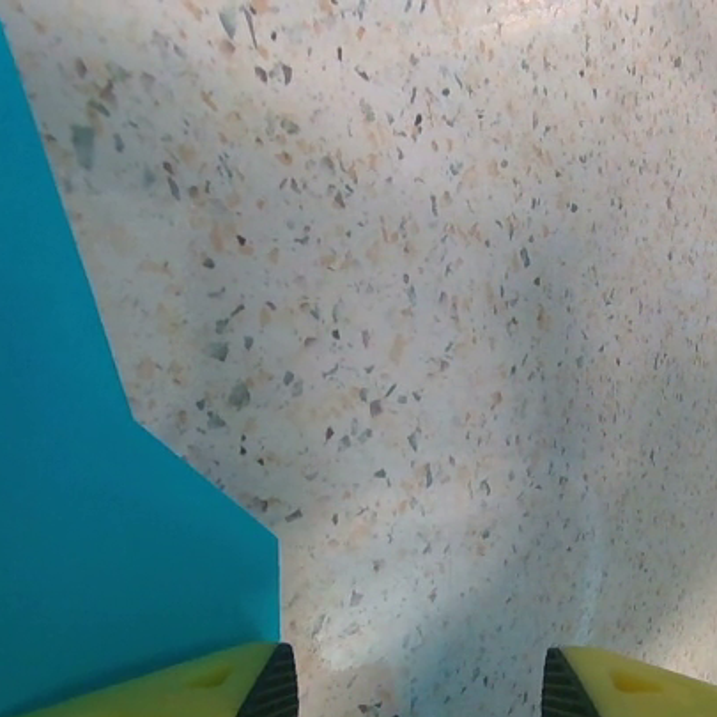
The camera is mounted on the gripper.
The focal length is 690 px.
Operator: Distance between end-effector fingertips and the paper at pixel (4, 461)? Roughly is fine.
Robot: About 6 cm.
